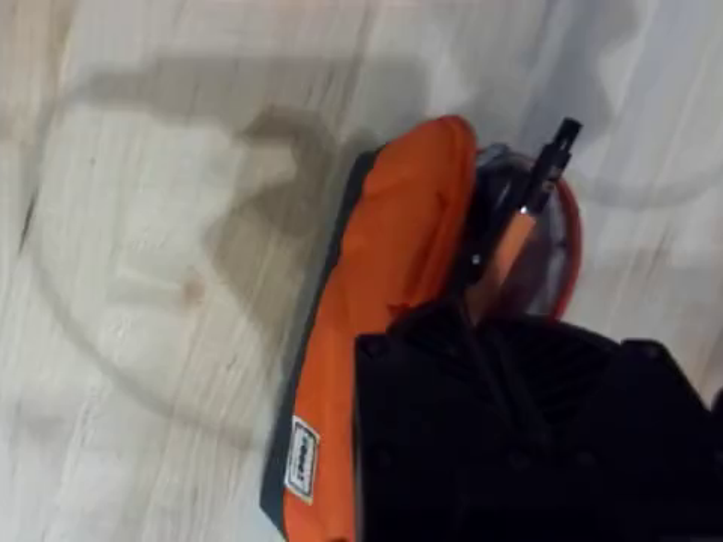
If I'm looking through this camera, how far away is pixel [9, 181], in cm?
~26.2 centimeters
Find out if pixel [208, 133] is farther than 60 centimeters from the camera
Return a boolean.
False
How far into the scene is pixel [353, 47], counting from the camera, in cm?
~28.2 centimeters
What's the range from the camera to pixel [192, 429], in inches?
~11.6 inches
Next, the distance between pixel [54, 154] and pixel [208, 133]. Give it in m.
~0.074 meters
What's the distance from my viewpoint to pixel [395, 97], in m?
~0.289 meters
